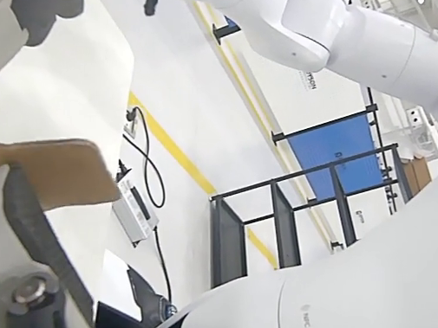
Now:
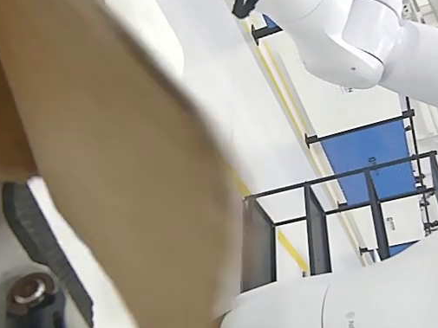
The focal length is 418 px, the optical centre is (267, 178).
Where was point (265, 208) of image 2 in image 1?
[233, 207]
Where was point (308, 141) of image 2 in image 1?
[275, 139]
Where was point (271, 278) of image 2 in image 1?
[240, 275]
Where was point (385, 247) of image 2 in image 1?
[352, 240]
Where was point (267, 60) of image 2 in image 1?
[230, 59]
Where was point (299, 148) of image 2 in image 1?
[266, 146]
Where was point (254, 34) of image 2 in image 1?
[216, 33]
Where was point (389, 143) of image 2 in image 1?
[355, 137]
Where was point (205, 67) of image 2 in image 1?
[167, 67]
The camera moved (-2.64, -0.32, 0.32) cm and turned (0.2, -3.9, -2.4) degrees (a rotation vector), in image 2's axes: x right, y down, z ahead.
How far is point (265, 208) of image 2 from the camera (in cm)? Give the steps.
In image 1: (233, 207)
Lens distortion: small
With the camera's turn undone = (233, 207) rotated by (-0.2, 3.9, 2.4) degrees = (260, 208)
Parallax in x = 260 − 265 = -5 px, too small to triangulate
Estimated depth ≈ 270.0 cm
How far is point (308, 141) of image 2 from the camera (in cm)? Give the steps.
In image 1: (275, 139)
Lens distortion: small
With the camera's turn undone = (275, 139) rotated by (-0.2, 3.9, 2.4) degrees = (305, 141)
Parallax in x = 305 − 308 = -3 px, too small to triangulate
Estimated depth ≈ 404.1 cm
